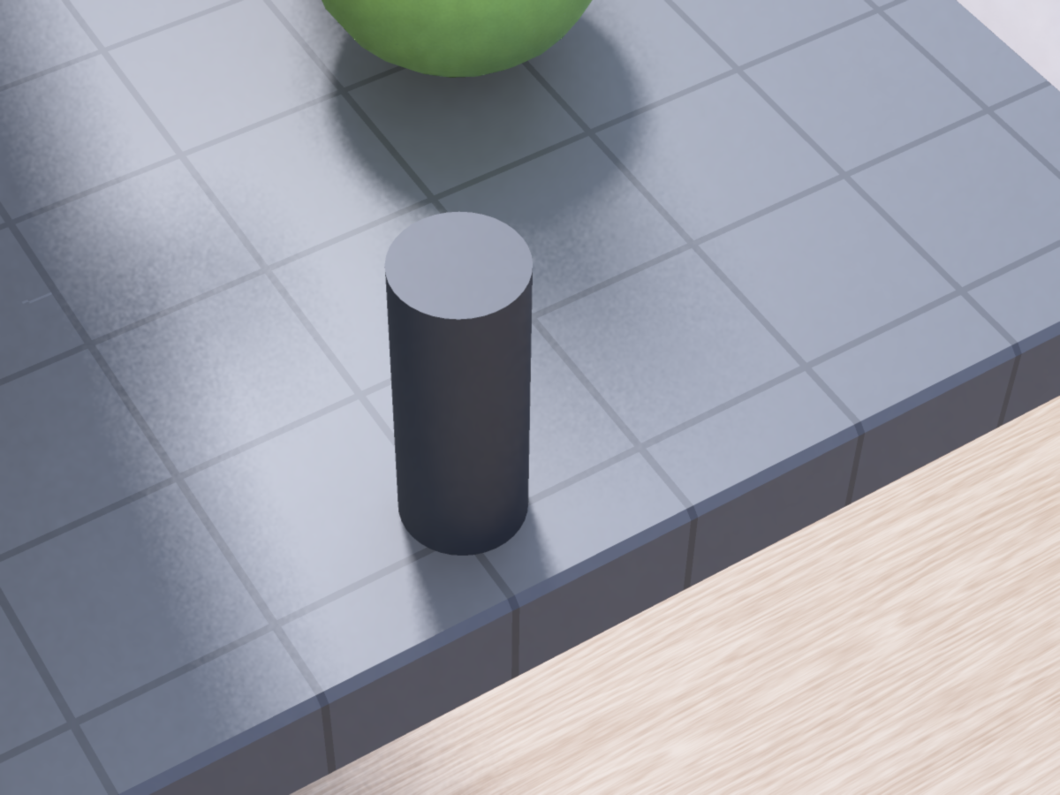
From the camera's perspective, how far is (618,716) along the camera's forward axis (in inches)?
49.95

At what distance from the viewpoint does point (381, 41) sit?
541 millimetres

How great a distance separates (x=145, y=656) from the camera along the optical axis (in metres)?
0.456

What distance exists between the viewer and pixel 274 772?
458mm

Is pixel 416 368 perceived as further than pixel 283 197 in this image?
No

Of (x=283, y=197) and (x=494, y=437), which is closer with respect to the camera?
(x=494, y=437)

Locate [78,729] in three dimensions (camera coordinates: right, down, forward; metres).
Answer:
(-0.090, 0.066, 0.444)

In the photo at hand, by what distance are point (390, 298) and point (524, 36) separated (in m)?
0.135

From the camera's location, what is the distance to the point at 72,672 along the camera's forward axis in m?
0.453

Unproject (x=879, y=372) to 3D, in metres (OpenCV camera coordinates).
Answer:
(0.079, -0.006, 0.507)

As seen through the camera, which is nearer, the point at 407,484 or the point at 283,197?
the point at 407,484

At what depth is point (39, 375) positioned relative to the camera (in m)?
0.504

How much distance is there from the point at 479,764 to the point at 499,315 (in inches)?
33.76

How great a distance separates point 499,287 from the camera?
16.59 inches

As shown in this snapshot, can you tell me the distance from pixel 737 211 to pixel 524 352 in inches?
4.80

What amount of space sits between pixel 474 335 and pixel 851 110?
0.180 m

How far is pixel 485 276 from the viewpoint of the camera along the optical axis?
16.65 inches
